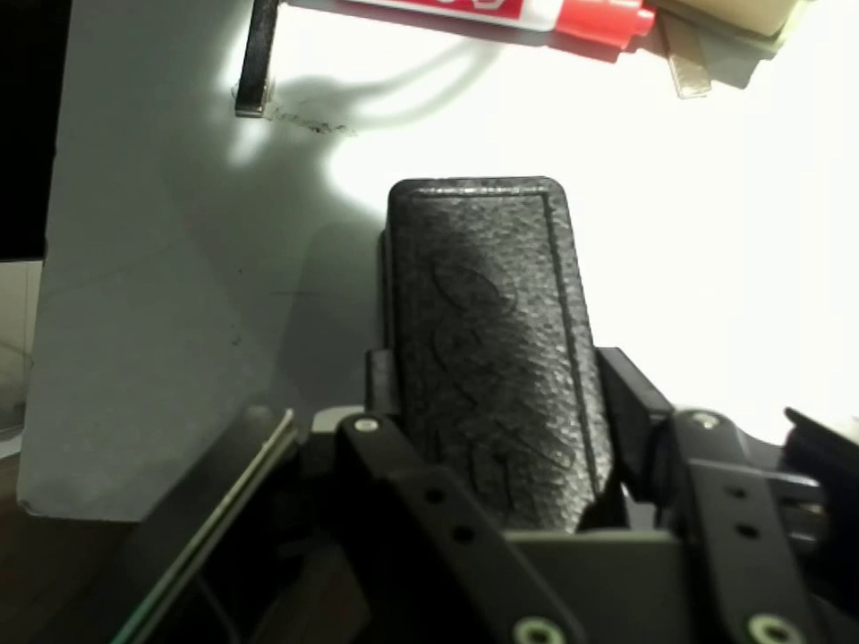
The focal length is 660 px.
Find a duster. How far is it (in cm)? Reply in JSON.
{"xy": [480, 294], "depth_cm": 16.2}
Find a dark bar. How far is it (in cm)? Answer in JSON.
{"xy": [257, 67], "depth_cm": 22.4}
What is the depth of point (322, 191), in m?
0.217
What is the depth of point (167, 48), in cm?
23.2
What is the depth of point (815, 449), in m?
0.115
